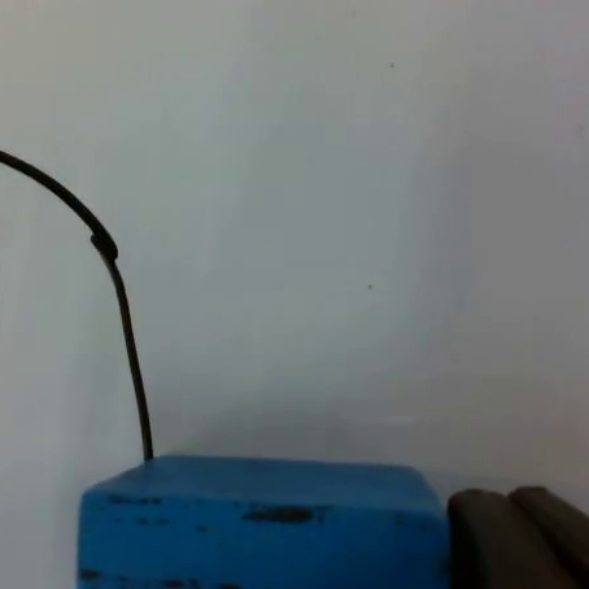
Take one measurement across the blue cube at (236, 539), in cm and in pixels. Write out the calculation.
Actual span ≈ 5.3 cm
Edges: (79, 539), (448, 539)
Apparent span = 448 - 79 = 369 px
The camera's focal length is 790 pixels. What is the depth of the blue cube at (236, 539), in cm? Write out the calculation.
Depth = focal length · actual span / apparent span = 790 · 5.3 / 369 = 11.3 cm
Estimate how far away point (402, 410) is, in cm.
16.4
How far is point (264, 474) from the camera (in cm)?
14.3
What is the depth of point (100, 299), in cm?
17.8
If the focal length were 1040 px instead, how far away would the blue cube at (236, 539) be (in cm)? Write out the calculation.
Depth = focal length · actual span / apparent span = 1040 · 5.3 / 369 = 14.9 cm
